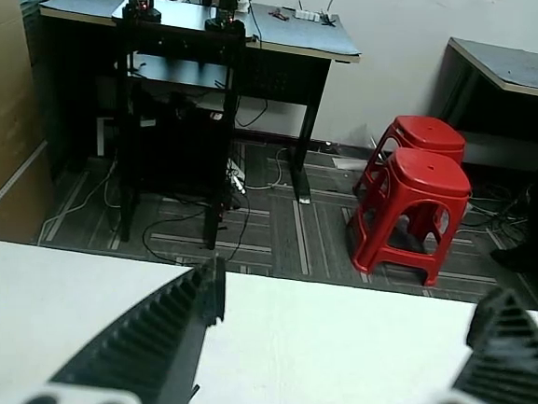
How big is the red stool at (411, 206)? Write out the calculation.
True size ~ 46.5 cm
Edge pixels: (389, 261), (433, 153)
Size in pixels = sqrt((433 - 389)**2 + (261 - 153)**2) = 117 px
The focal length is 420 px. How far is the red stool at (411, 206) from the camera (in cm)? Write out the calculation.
Depth = focal length * true size / size in pixels = 420 * 46.5 / 117 = 166.9 cm
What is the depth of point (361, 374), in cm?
49.5
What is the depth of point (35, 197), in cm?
162.3
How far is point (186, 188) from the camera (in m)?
1.843
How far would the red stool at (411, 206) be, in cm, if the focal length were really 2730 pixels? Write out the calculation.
Depth = focal length * true size / size in pixels = 2730 * 46.5 / 117 = 1085.0 cm
